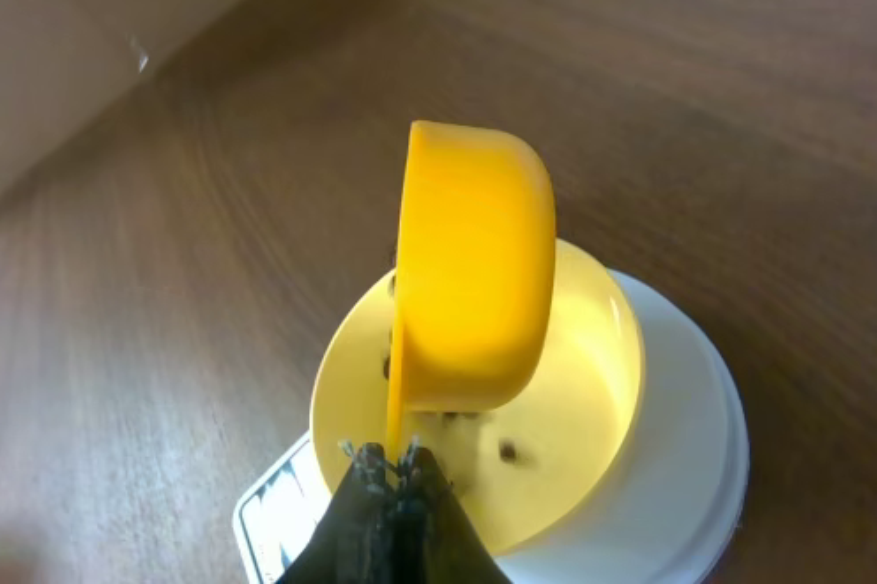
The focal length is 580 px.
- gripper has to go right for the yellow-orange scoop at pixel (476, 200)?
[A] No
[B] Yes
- [B]
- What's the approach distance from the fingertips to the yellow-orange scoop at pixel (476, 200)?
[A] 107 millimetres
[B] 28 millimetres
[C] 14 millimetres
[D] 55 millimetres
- [B]
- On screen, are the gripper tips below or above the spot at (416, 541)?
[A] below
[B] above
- [B]
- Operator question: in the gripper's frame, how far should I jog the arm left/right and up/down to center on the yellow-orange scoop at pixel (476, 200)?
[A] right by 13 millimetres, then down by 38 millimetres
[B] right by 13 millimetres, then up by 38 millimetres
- [B]
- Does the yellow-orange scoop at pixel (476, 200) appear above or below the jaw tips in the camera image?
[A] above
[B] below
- [A]
